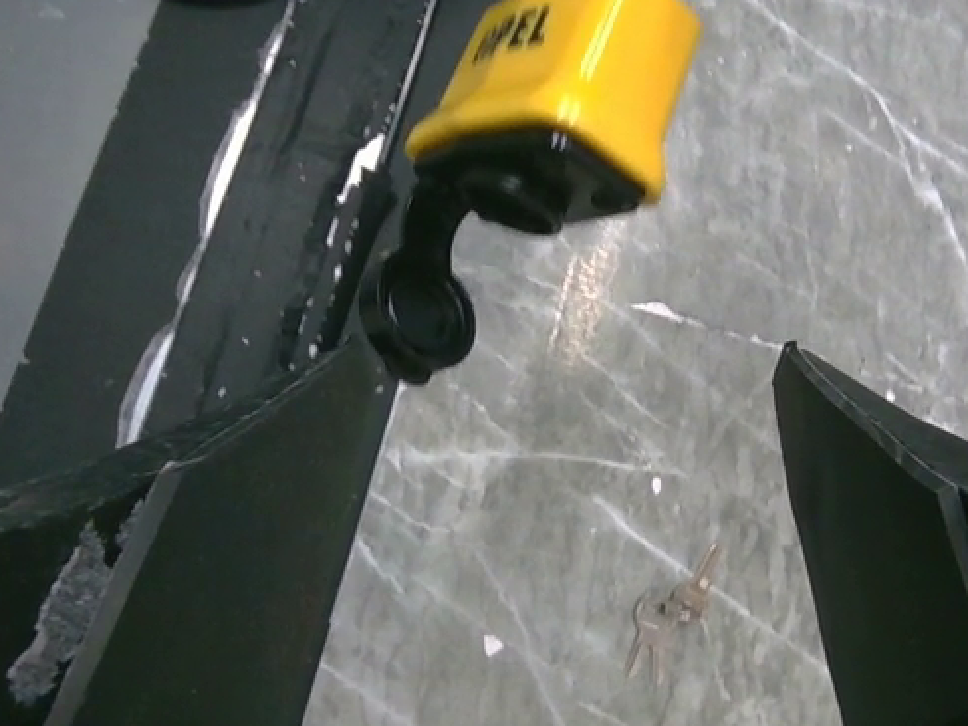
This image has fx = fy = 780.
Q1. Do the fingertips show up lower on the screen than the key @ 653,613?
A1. No

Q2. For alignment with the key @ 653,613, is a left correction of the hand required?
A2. No

